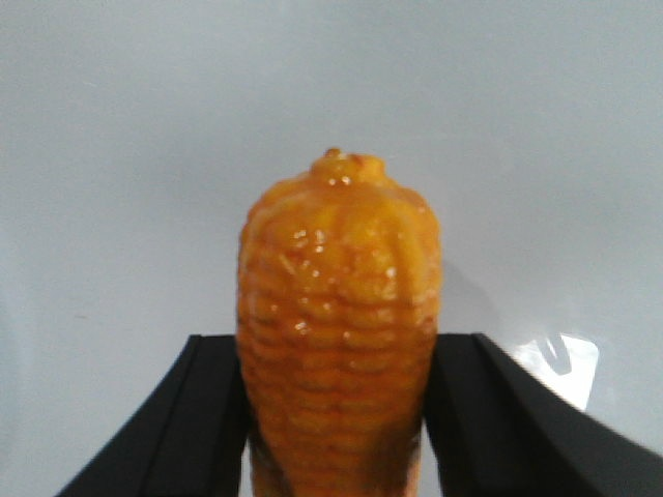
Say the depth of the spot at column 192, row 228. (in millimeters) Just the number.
183
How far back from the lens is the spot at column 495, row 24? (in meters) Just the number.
0.149
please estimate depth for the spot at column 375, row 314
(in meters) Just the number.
0.088
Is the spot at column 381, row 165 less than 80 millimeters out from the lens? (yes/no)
No.
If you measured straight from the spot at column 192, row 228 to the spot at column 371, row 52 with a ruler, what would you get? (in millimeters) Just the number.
86
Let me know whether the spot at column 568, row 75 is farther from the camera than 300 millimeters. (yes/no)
No.
